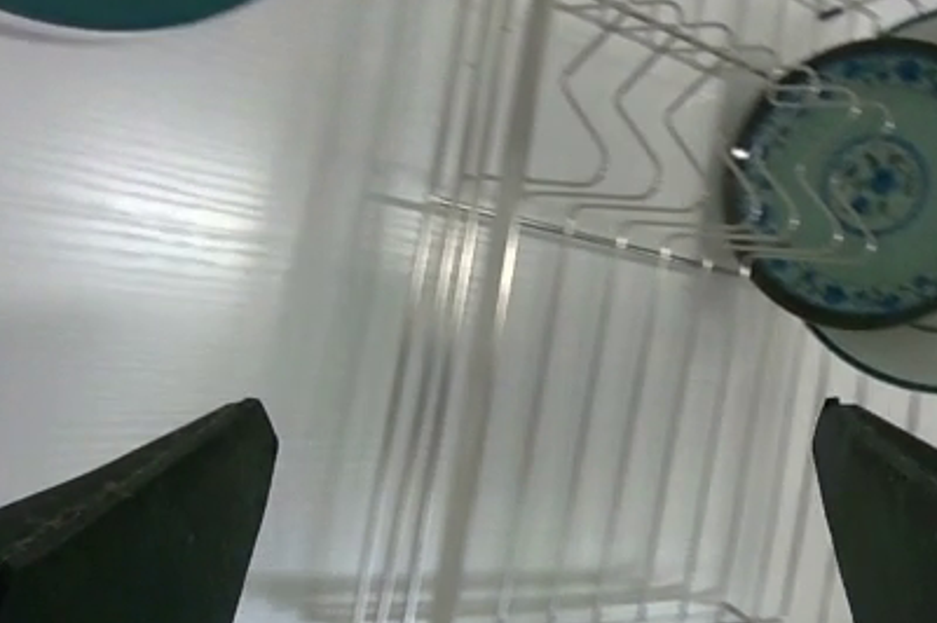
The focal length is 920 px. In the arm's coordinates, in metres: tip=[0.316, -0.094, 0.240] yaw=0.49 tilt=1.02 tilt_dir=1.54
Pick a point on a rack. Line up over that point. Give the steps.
Rack: at (596, 563)
Going straight down, the gripper lands at: (156, 339)
Offset right in the image ≈ 0.210 m
Offset up in the image ≈ -0.128 m
Image right, in the arm's axes = (cos(yaw), sin(yaw)) = (cos(0.49), sin(0.49)) = (0.882, 0.471)
Image up, in the arm's axes = (-sin(yaw), cos(yaw)) = (-0.471, 0.882)
Move = offset right * image right + offset up * image up = 0.210 * (0.882, 0.471) + (-0.128) * (-0.471, 0.882) = (0.246, -0.014) m
New position = tip + move = (0.316, -0.094) + (0.246, -0.014) = (0.562, -0.108) m
Length of the move = sqrt(0.246^2 + (-0.014)^2) = 0.246 m
Lined up to begin with (within 0.02 m)? 0.246 >= 0.02, so no
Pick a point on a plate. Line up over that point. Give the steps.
Plate: at (877, 162)
Going straight down, the gripper lands at: (156, 339)
Offset right in the image ≈ 0.323 m
Offset up in the image ≈ 0.076 m
Image right, in the arm's axes = (cos(yaw), sin(yaw)) = (cos(0.49), sin(0.49)) = (0.882, 0.471)
Image up, in the arm's axes = (-sin(yaw), cos(yaw)) = (-0.471, 0.882)
Move = offset right * image right + offset up * image up = 0.323 * (0.882, 0.471) + 0.076 * (-0.471, 0.882) = (0.249, 0.219) m
New position = tip + move = (0.316, -0.094) + (0.249, 0.219) = (0.565, 0.125) m
Length of the move = sqrt(0.249^2 + 0.219^2) = 0.332 m
Lined up to begin with (within 0.02 m)? 0.332 >= 0.02, so no
